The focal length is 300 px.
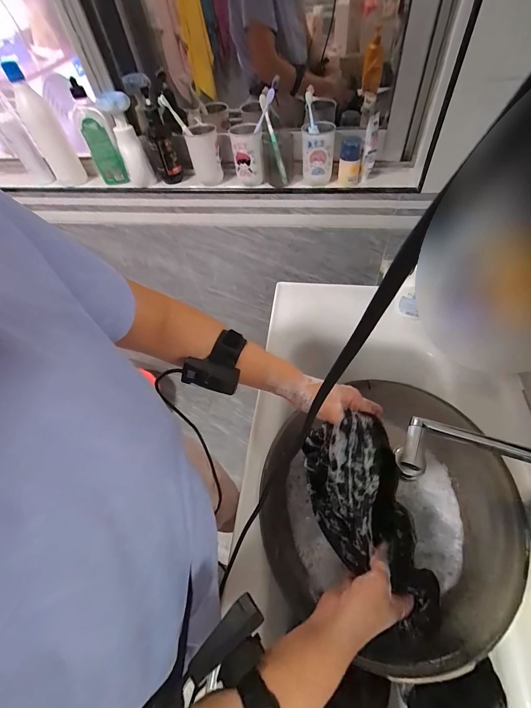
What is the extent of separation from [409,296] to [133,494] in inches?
24.82

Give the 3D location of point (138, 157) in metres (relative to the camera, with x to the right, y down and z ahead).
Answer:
(-0.319, -0.508, 0.783)

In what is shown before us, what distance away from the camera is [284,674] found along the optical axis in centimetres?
27.4

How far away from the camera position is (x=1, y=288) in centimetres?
19.8

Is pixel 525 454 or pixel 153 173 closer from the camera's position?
pixel 525 454

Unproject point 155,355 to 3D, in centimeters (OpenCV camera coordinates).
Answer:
(-14.3, -0.1, 41.5)

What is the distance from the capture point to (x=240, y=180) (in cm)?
76.8

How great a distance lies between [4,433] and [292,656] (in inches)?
12.05

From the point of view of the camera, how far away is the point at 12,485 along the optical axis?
0.19 m

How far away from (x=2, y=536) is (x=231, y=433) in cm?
132.9

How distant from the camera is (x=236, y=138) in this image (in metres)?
0.68

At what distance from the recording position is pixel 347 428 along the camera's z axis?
0.36 metres

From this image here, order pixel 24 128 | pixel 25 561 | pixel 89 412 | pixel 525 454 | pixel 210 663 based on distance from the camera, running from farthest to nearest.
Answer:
1. pixel 24 128
2. pixel 525 454
3. pixel 210 663
4. pixel 89 412
5. pixel 25 561

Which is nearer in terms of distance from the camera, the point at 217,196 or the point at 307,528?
the point at 307,528

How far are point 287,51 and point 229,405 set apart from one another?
5.685 ft

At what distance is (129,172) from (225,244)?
0.30 meters

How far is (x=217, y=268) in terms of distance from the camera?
39.39 inches

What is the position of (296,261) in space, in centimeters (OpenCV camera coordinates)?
(10.3, -29.5, 93.5)

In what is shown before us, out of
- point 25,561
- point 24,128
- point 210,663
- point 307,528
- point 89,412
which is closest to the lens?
point 25,561

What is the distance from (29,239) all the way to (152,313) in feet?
0.54

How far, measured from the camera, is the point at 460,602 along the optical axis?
405 mm

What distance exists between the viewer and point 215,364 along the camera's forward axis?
0.39m

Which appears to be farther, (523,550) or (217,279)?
(217,279)
